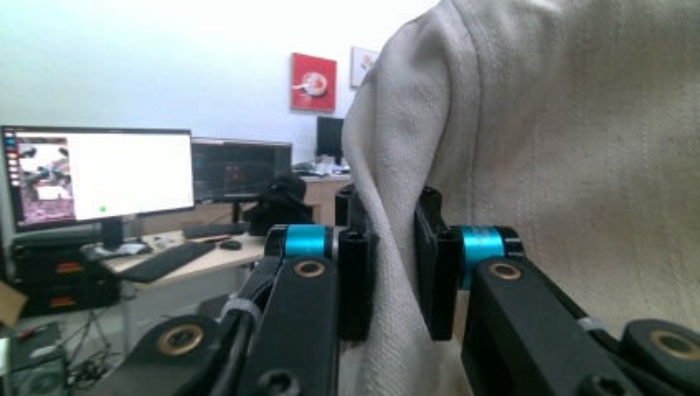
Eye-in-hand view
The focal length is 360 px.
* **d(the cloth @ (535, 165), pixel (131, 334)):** 179 centimeters
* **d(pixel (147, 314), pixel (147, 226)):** 61 centimeters
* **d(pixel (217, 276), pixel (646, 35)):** 196 centimeters
